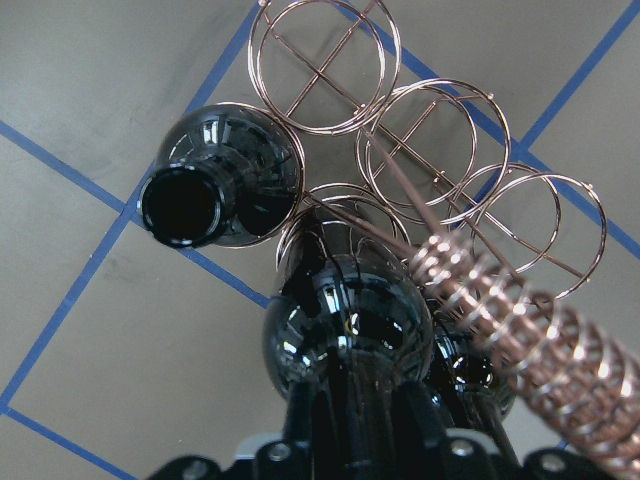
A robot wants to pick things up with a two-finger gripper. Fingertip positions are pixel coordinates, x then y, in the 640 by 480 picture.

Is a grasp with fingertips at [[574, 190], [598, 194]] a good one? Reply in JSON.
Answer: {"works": false, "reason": "finger_hits_object"}

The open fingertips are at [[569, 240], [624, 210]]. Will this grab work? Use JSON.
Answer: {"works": true}

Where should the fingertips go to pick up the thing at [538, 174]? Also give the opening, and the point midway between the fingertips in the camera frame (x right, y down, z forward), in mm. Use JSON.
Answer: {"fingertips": [[570, 200], [597, 179]], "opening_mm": 28, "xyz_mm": [221, -40, 394]}

